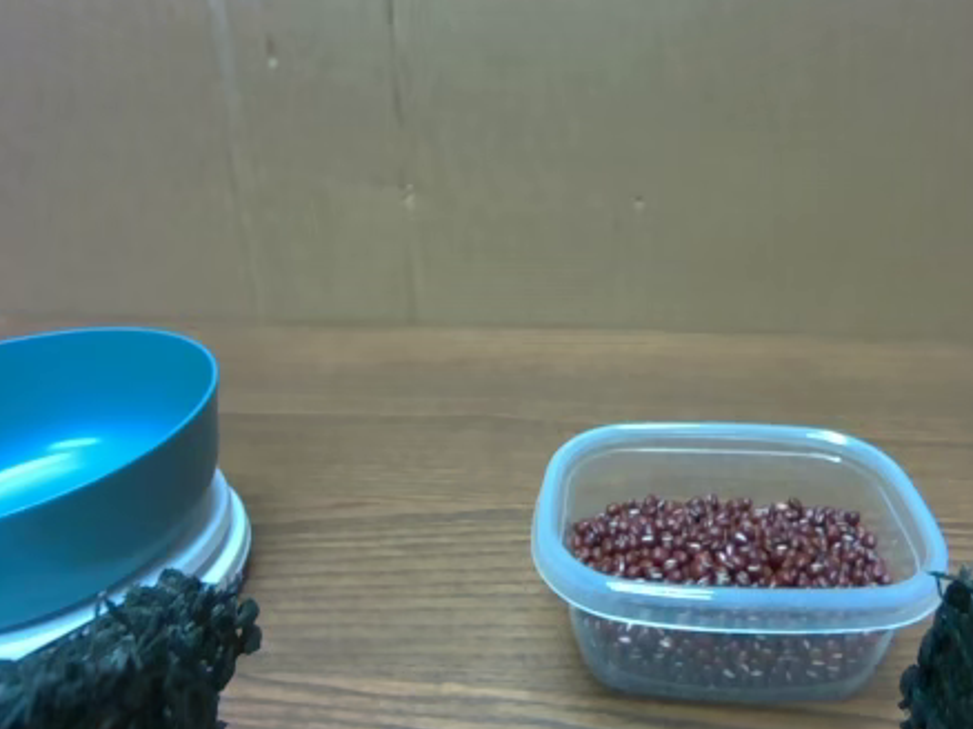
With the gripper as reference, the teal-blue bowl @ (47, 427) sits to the left.
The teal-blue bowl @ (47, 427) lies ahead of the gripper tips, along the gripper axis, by 24.7 centimeters.
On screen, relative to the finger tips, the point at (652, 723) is lower.
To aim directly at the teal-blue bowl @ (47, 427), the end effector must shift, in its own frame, down.
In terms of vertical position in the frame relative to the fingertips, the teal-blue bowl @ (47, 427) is further up.
